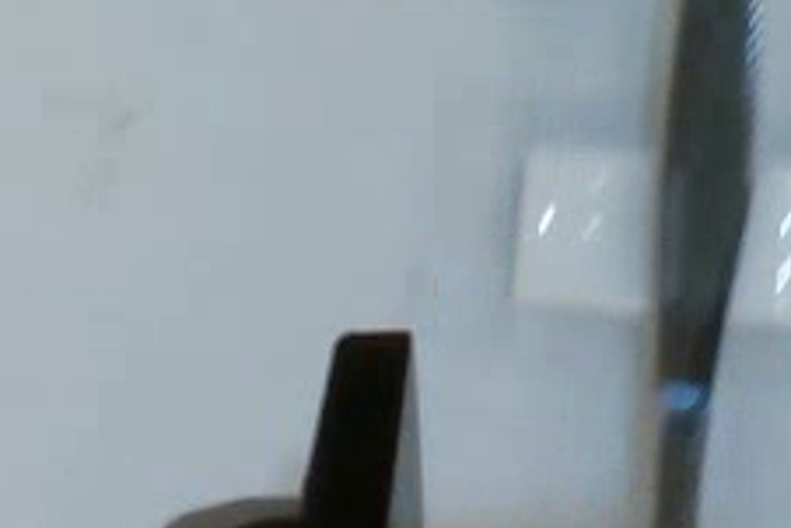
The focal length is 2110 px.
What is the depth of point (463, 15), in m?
0.42
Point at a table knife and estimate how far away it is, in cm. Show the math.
Position in the image: (705, 162)
Edges: (654, 233), (742, 238)
Span in the image = sqrt((742 - 654)**2 + (238 - 233)**2) = 88 px
Real span ~ 1.7 cm
Depth = focal length * real span / span in the image = 2110 * 1.7 / 88 = 40.8 cm
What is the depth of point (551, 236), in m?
0.39
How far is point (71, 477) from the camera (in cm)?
41.4
